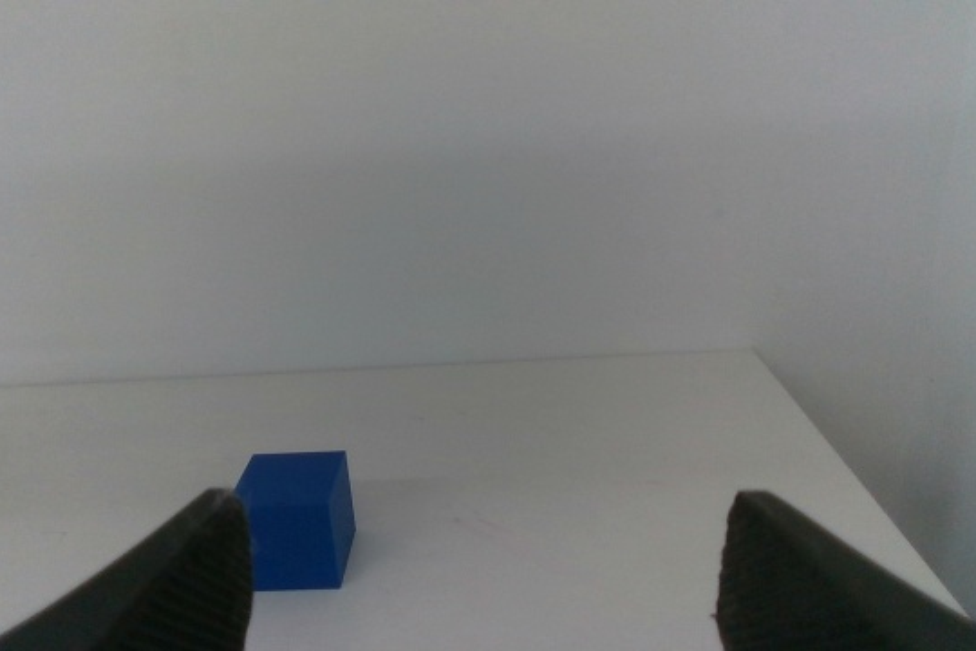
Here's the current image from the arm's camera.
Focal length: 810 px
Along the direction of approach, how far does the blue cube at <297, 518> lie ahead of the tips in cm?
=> 23.6 cm
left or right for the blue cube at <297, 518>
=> left
